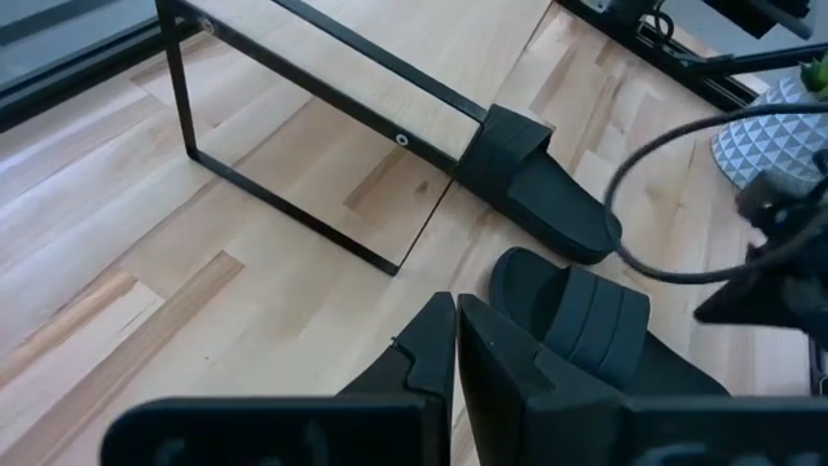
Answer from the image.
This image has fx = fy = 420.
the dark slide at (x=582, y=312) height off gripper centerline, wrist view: Down 12 cm
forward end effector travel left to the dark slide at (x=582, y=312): 20 cm
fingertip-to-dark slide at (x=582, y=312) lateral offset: Right 12 cm
